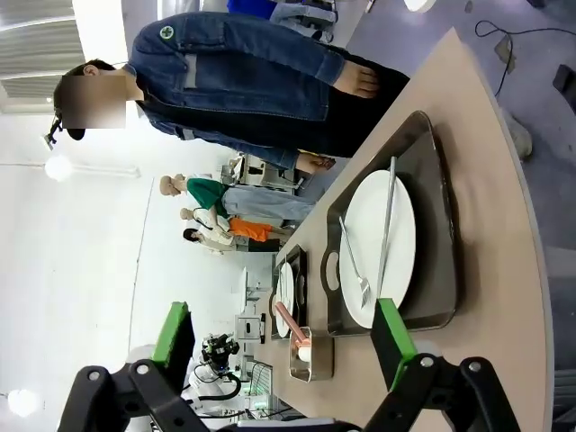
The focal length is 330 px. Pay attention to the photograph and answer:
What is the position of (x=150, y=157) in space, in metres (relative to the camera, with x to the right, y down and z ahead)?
(-1.917, -0.878, 4.206)

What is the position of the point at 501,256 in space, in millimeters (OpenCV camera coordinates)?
(218, 36, 283)

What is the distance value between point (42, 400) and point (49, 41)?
430.2cm

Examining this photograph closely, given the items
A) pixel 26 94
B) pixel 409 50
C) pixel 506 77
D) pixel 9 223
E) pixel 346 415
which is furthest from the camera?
pixel 9 223

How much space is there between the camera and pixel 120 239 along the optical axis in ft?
13.243

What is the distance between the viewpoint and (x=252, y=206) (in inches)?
106.77

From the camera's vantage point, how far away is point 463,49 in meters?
0.352

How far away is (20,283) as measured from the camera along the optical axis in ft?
10.887

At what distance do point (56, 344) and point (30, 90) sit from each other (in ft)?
10.588

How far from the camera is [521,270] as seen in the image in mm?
254

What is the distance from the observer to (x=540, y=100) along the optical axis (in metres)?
0.911

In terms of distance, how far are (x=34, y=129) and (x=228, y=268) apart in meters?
3.430

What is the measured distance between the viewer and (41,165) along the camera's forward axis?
3986 mm

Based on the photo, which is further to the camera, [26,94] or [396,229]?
[26,94]

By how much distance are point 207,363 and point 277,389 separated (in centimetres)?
29.2

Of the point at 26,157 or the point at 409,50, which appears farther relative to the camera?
the point at 26,157

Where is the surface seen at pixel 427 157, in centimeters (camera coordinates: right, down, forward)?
(19.8, -9.0, 43.2)

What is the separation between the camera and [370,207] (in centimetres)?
56.8

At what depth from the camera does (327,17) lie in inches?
100.40

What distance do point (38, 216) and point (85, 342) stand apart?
6.302 ft

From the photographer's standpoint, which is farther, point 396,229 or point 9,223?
point 9,223

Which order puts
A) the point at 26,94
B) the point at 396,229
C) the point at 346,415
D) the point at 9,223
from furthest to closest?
the point at 9,223 → the point at 26,94 → the point at 346,415 → the point at 396,229

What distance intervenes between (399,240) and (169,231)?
13.976ft
